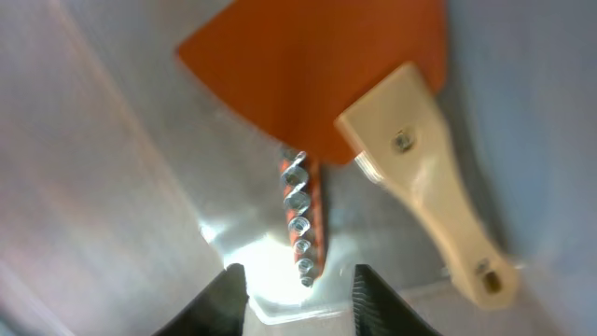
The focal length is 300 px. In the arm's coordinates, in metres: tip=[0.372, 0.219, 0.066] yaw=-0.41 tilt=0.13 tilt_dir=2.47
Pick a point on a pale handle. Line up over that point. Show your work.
Pale handle: pixel (393, 127)
Spot straight below the gripper: (310, 193)
Error right in the picture ≈ 0.032 m
Error up in the picture ≈ 0.038 m
Picture right, in the arm's axes = (cos(yaw), sin(yaw)) = (cos(-0.41), sin(-0.41)) = (0.917, -0.399)
Picture up, in the arm's axes = (-sin(yaw), cos(yaw)) = (0.399, 0.917)
Move = error right × picture right + error up × picture up = 0.032 × (0.917, -0.399) + 0.038 × (0.399, 0.917) = (0.045, 0.022) m
Goal = tip + move = (0.372, 0.219) + (0.045, 0.022) = (0.417, 0.241) m
Length of the move = √(0.045² + 0.022²) = 0.050 m
Lined up already (within 0.02 m)? 0.050 ≥ 0.02, so no
